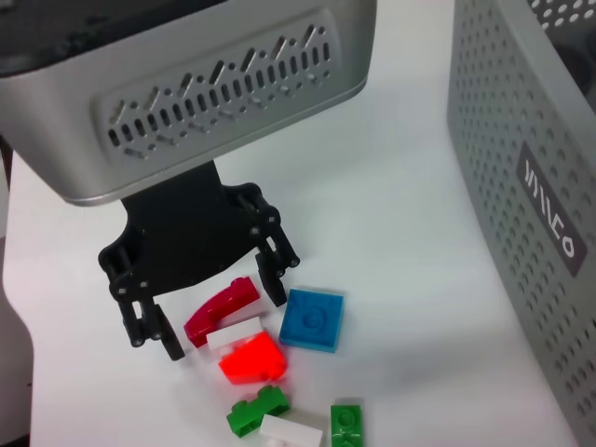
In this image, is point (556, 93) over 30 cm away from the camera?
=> No
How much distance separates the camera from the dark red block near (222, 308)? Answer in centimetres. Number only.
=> 32.8
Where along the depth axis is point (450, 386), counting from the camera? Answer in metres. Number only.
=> 0.295
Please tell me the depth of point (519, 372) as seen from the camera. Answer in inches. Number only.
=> 11.6
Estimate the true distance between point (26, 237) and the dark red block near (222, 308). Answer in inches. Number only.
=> 6.3
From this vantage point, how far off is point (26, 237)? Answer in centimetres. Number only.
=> 38.8
